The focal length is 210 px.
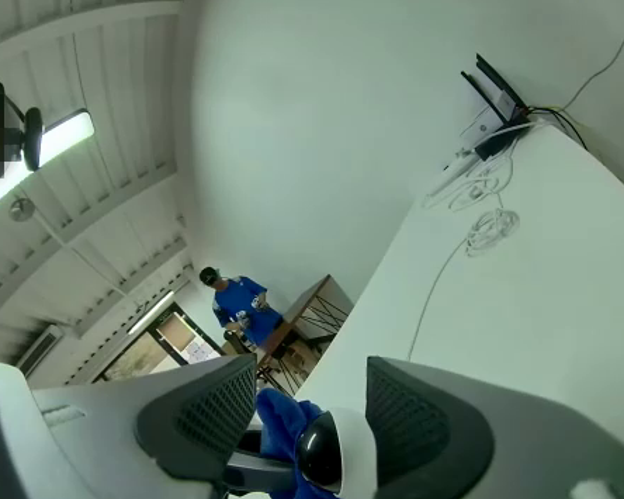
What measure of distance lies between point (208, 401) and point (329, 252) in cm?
141.4

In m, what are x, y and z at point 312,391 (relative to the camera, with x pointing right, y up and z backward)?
(0.001, -0.294, -0.390)

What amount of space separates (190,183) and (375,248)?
197.6 centimetres

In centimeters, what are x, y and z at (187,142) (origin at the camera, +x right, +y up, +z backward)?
(-110.7, 95.6, -163.5)

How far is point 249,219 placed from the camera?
5.867 feet

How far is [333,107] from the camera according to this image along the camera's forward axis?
859 millimetres

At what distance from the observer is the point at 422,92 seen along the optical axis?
0.631 m

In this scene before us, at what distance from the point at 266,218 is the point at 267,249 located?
14.17 inches

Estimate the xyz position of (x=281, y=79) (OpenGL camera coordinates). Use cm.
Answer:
(-15.0, 83.7, -88.4)

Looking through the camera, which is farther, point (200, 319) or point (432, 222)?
point (200, 319)

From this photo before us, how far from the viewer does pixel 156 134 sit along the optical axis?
1630 millimetres

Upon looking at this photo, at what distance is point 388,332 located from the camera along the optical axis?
1.162ft

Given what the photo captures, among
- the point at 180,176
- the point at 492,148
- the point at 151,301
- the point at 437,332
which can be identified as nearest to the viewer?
the point at 437,332

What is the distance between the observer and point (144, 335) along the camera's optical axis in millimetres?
3538

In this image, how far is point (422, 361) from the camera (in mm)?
234

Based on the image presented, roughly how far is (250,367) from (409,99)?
948 millimetres

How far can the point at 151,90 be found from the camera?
4.073ft

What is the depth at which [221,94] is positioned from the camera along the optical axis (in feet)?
3.692

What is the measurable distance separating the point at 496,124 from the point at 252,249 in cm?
202.3

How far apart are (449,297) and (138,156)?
2.533m

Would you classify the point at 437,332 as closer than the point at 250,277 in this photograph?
Yes

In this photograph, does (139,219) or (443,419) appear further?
(139,219)

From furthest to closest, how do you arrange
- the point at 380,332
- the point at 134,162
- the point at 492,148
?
the point at 134,162, the point at 492,148, the point at 380,332
